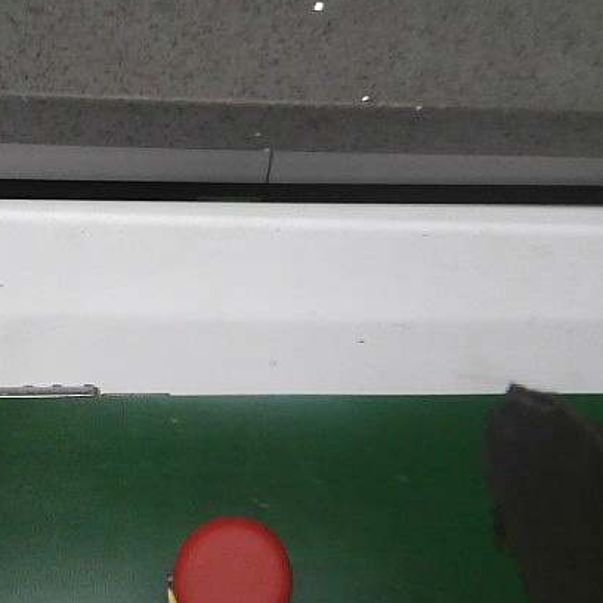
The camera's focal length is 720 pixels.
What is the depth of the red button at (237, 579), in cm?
23.4
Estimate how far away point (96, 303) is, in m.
0.436
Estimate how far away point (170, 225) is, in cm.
46.9
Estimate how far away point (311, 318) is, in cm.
43.5
